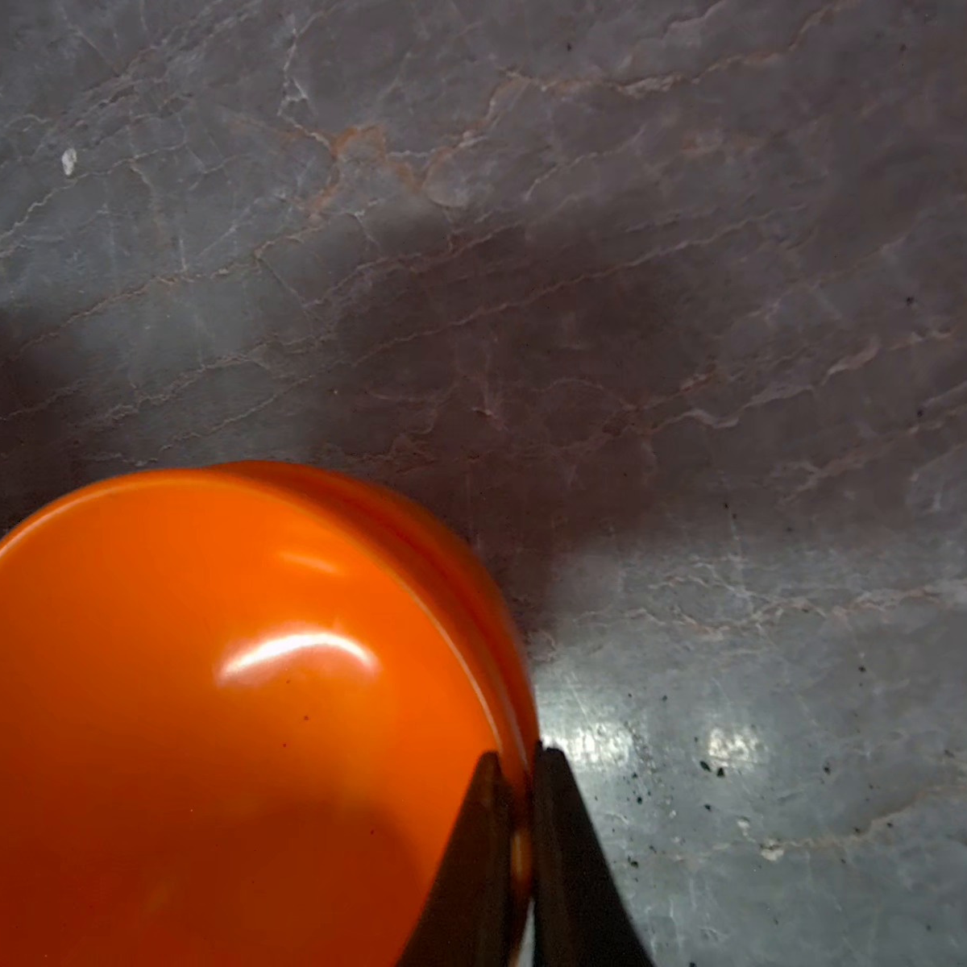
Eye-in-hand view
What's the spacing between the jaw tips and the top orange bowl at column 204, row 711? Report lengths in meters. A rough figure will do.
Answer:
0.08
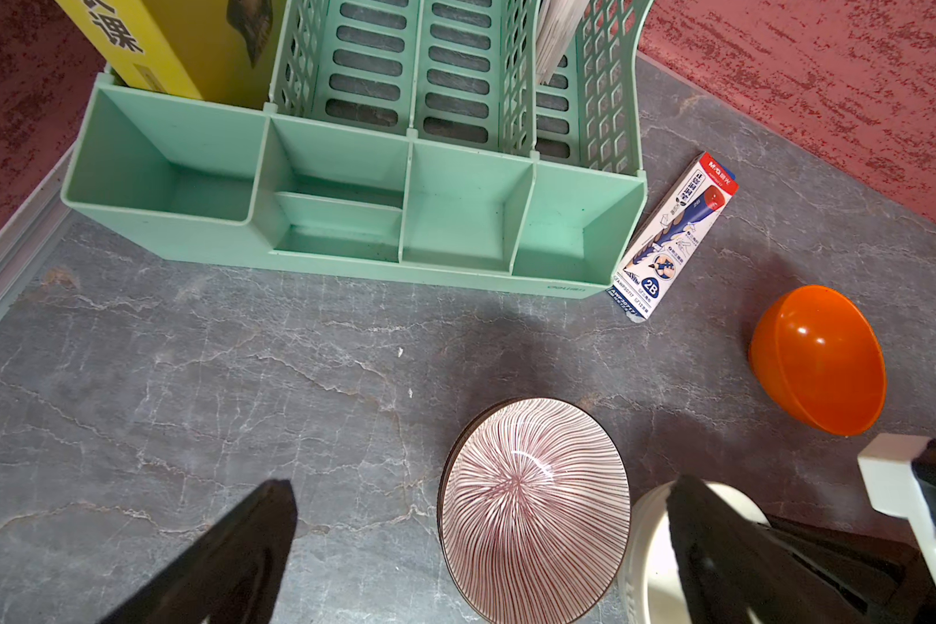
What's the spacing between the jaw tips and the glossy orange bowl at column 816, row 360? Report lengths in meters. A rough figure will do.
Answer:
0.40
